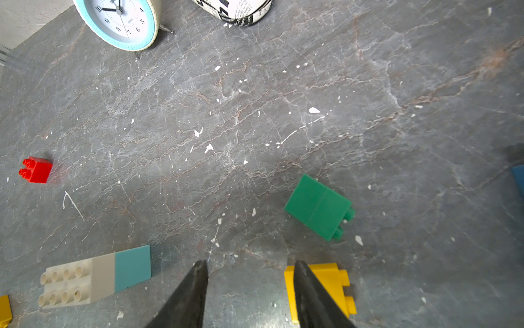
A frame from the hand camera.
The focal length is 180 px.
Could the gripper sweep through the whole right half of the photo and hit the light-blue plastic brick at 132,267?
no
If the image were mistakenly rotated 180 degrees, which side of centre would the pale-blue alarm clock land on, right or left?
right
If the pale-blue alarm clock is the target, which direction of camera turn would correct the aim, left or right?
left
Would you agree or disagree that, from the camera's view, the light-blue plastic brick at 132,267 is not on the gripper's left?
disagree
